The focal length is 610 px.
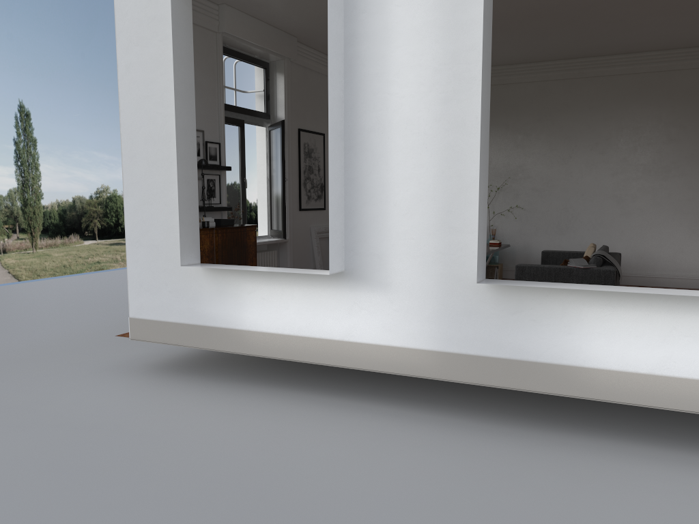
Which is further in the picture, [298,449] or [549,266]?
[549,266]

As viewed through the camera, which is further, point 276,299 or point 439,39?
point 276,299

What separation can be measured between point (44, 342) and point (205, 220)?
10.3 ft

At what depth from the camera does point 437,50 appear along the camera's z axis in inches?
193

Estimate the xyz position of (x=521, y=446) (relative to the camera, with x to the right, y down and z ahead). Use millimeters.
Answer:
(1351, 1344, 4745)

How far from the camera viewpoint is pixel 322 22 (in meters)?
8.54

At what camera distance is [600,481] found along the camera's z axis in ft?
13.6

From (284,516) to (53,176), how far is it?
7.85 m

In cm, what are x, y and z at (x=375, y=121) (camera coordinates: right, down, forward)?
(23, -132, 519)

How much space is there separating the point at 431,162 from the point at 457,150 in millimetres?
229

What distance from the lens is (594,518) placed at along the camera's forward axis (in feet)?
12.1

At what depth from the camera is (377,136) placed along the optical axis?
17.0 ft

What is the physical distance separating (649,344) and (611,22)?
594 cm

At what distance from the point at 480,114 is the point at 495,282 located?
4.22 feet

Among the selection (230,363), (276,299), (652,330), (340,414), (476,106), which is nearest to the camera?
(652,330)

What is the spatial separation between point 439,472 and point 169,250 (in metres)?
3.64

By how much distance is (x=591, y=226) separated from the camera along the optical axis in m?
10.9

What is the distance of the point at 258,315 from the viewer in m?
5.94

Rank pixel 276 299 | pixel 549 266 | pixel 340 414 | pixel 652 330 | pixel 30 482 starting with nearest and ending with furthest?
pixel 30 482, pixel 652 330, pixel 340 414, pixel 276 299, pixel 549 266

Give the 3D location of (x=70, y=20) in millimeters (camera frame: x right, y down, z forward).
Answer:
(-4462, -4073, 9684)

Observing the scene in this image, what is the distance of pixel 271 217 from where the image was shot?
9573 millimetres

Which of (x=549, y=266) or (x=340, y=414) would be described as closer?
(x=340, y=414)

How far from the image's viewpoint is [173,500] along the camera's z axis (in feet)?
12.8
